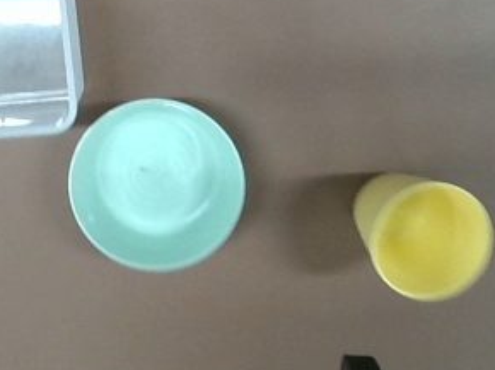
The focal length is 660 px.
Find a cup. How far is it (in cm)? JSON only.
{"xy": [425, 231], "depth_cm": 46.6}
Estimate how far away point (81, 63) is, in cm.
46.9
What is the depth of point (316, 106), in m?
0.487
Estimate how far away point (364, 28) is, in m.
0.478
